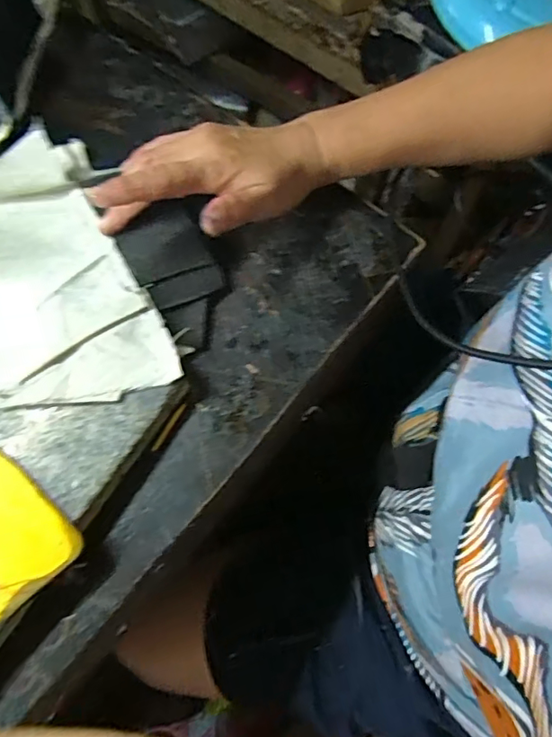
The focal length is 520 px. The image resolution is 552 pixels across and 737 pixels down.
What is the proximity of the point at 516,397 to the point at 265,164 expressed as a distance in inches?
8.45

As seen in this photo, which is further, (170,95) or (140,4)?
(140,4)

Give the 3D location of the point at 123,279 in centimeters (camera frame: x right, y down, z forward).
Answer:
(-9.8, -5.8, 34.6)

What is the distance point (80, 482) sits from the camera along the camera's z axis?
30.3cm

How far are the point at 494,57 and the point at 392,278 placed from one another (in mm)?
158

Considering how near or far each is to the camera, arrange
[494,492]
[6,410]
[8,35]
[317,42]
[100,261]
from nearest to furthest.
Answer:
[494,492] → [6,410] → [100,261] → [8,35] → [317,42]

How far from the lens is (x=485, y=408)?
291mm

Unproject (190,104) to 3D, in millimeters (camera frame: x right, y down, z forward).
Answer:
(-68, -217, 429)

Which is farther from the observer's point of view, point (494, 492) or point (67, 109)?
point (67, 109)

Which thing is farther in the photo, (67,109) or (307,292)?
(67,109)

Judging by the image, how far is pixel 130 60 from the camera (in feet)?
1.493

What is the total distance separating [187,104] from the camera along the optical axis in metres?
0.429

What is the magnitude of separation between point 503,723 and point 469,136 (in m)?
0.344

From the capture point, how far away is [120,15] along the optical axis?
1268 mm

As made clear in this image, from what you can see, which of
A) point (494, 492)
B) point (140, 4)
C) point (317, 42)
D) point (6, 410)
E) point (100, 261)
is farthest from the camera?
point (140, 4)

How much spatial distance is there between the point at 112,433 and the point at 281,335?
123mm

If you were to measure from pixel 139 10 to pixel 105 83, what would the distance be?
96.4 centimetres

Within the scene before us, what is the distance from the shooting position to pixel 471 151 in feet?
1.178

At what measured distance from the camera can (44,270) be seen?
0.356 metres

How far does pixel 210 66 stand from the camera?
118.1 cm

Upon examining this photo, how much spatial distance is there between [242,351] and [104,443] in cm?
10.3

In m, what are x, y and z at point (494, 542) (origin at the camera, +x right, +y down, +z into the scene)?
(0.098, 0.077, 0.223)

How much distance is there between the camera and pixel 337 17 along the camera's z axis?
34.11 inches
